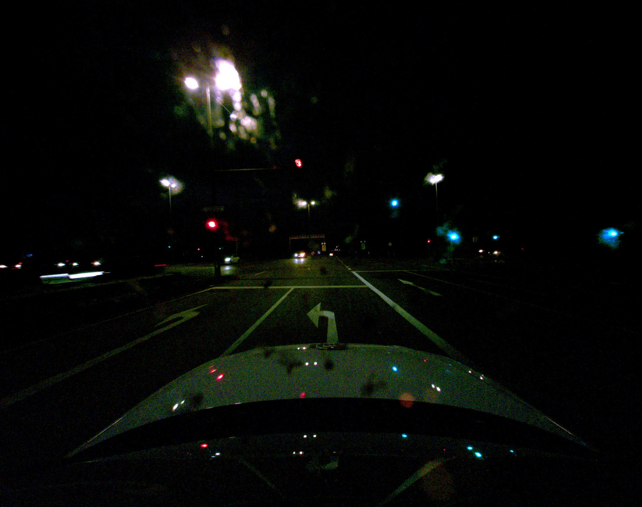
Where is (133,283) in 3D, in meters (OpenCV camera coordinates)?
(-6.52, 1.04, 8.17)

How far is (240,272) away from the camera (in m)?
19.6

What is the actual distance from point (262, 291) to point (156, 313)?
393 centimetres

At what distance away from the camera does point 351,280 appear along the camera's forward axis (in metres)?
12.8

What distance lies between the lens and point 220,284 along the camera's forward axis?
12147 mm

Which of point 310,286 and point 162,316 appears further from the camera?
point 310,286

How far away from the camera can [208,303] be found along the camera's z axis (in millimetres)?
7473

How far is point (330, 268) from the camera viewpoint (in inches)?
875

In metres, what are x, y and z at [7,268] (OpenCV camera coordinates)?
(-32.17, 1.68, 24.25)

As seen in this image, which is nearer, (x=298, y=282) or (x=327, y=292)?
(x=327, y=292)

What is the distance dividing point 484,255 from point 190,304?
42.5m

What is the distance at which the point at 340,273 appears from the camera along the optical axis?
644 inches

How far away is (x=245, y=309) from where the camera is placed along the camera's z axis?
6.67 m

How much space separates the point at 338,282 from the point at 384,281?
228 centimetres

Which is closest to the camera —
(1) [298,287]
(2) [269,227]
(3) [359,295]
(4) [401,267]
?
(3) [359,295]

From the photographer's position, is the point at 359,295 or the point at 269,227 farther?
the point at 269,227

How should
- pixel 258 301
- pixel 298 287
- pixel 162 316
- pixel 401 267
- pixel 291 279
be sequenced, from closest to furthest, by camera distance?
pixel 162 316, pixel 258 301, pixel 298 287, pixel 291 279, pixel 401 267

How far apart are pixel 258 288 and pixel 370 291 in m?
4.83

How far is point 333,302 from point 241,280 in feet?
26.8

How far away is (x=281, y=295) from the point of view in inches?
343

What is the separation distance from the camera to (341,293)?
344 inches

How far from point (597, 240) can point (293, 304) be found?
6983 centimetres

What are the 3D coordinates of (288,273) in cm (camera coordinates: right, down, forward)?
(-265, 155, 1721)
